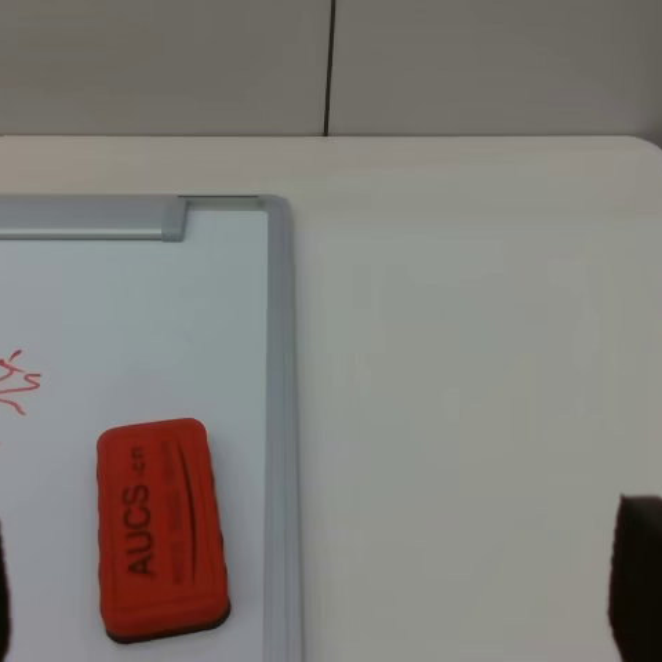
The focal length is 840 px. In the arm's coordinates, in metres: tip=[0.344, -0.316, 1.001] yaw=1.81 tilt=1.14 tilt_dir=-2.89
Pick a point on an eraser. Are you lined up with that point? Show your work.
Eraser: pixel (156, 527)
Where the gripper would land if it went straight down: below the picture
Offset right in the picture ~ -0.054 m
Offset up in the picture ~ 0.133 m
Picture right, in the arm's axes = (cos(yaw), sin(yaw)) = (cos(1.81), sin(1.81)) = (-0.237, 0.972)
Picture up, in the arm's axes = (-sin(yaw), cos(yaw)) = (-0.972, -0.237)
Move = offset right * picture right + offset up * picture up = -0.054 * (-0.237, 0.972) + 0.133 * (-0.972, -0.237) = (-0.116, -0.084) m
Target = tip + move = (0.344, -0.316) + (-0.116, -0.084) = (0.228, -0.400) m
Distance to move = sqrt((-0.116)**2 + (-0.084)**2) = 0.143 m
Lined up (within 0.02 m)? 0.143 >= 0.02, so no
